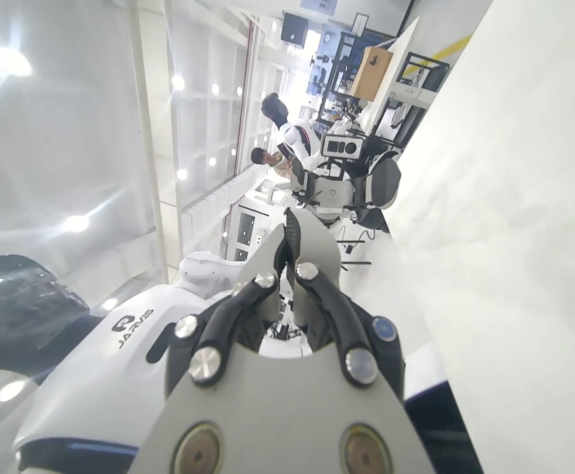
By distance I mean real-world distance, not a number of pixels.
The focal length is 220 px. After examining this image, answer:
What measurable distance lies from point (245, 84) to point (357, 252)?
495.0 cm

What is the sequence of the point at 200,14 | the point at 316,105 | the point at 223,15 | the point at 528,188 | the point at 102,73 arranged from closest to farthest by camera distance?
the point at 528,188, the point at 102,73, the point at 200,14, the point at 223,15, the point at 316,105

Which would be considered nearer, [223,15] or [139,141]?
[139,141]

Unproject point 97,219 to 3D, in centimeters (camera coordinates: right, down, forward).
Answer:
(-316.5, -10.7, 324.5)

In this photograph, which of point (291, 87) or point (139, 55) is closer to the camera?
point (139, 55)

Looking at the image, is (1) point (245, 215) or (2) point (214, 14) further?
(1) point (245, 215)

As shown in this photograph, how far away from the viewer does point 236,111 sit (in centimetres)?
516.6

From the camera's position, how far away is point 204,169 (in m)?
4.84

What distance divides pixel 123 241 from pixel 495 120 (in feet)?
16.55

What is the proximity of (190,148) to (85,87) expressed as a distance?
1.81 m

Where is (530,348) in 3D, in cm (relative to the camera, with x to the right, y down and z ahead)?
(19.1, 9.8, 16.2)

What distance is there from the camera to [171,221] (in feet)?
13.78

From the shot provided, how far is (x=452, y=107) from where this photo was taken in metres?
0.39

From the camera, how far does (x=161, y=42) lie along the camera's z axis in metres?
2.85

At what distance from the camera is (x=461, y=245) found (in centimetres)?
26.3

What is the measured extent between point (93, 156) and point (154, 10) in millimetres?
2163

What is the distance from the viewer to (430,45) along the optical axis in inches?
87.22

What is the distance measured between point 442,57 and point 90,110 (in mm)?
4199

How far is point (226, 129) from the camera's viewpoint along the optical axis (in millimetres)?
5007

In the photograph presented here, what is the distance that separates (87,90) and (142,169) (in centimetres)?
129.9

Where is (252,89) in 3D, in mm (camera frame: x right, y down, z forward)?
(-979, -3438, 5059)

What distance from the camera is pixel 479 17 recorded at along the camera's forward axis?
1.47 meters

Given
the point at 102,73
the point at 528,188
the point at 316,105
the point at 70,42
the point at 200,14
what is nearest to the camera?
the point at 528,188
